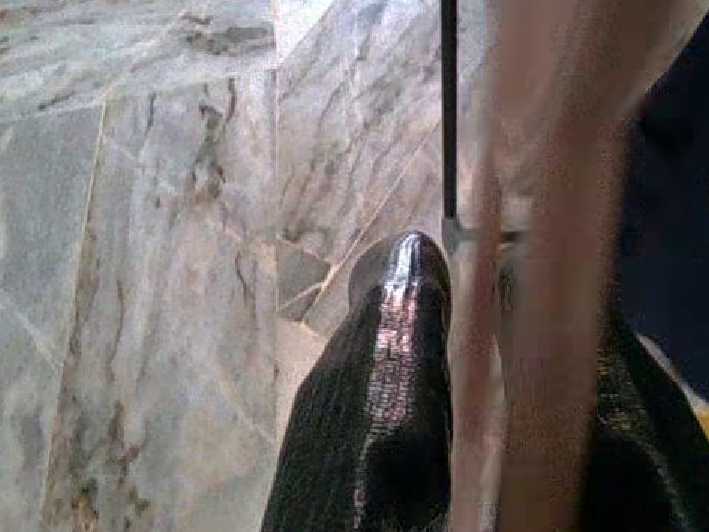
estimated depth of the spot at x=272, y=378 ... 84 cm
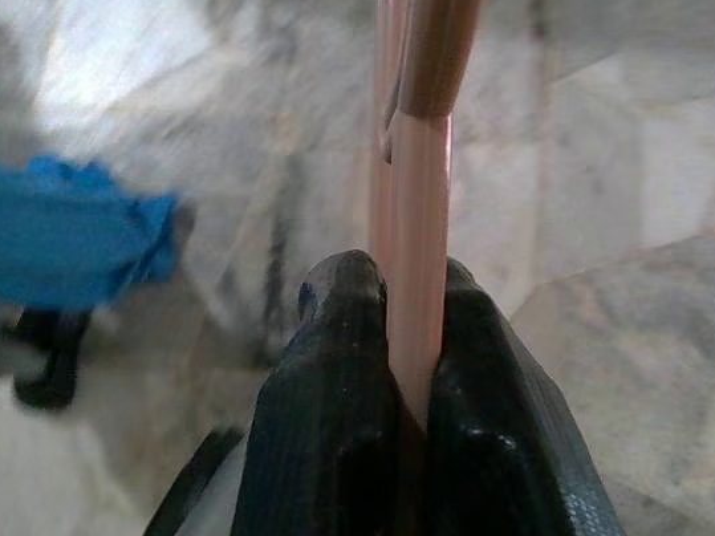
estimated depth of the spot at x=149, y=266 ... 61 cm
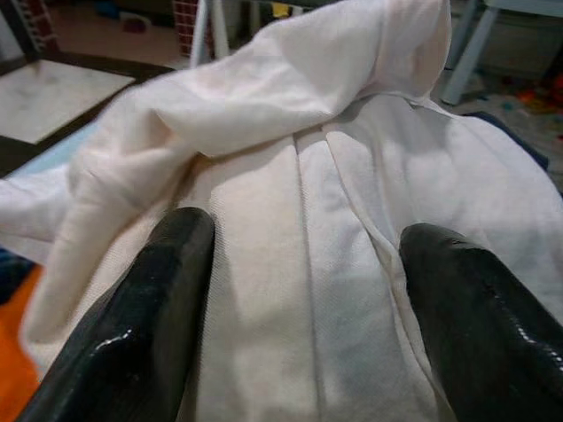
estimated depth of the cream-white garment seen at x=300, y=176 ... 11 cm
